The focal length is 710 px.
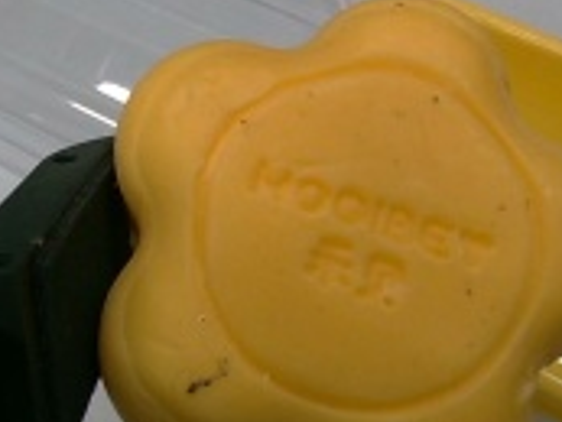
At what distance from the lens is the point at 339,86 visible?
0.072 metres

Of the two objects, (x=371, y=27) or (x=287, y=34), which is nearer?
(x=371, y=27)

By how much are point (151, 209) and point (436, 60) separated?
0.113 ft

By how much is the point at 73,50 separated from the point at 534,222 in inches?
7.91

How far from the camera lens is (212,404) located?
71 millimetres

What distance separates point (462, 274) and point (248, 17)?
0.615ft

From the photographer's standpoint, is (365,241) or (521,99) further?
(521,99)

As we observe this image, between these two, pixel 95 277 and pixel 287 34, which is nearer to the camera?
pixel 95 277

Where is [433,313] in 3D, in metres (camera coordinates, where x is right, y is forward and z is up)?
(0.015, 0.070, -0.010)

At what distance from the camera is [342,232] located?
7.1 centimetres

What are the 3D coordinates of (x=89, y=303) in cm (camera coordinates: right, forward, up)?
(-2.1, 7.9, -1.0)

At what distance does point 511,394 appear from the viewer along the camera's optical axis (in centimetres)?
7.0

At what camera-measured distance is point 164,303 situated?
0.073 meters

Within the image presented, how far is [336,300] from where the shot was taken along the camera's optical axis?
0.071m

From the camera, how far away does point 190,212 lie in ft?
0.242

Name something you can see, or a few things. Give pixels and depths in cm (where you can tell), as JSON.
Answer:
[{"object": "flower-shaped yellow soap bar", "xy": [362, 280], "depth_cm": 7.1}, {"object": "clear lid", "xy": [95, 37]}]

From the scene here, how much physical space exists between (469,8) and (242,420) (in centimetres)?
15.5

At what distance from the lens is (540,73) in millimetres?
190
